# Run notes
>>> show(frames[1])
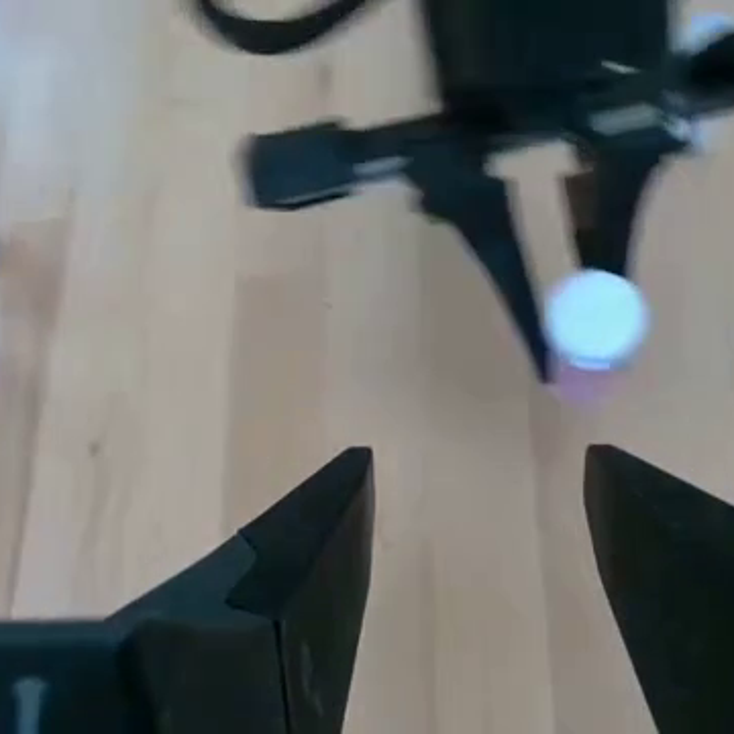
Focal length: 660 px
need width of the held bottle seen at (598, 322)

27mm.

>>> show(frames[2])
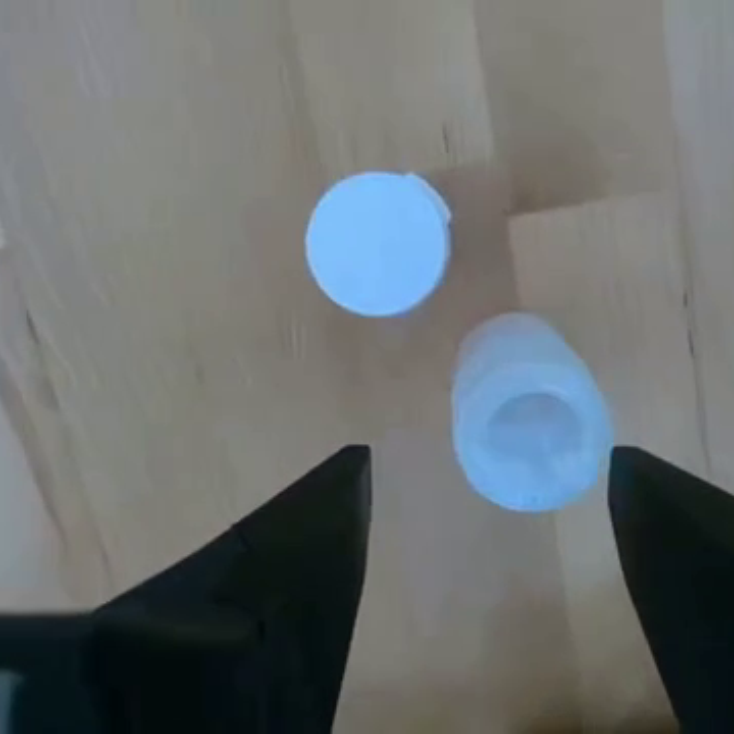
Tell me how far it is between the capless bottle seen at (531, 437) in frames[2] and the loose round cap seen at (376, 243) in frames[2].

47mm.

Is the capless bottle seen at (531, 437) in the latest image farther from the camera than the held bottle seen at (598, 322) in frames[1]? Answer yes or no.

No.

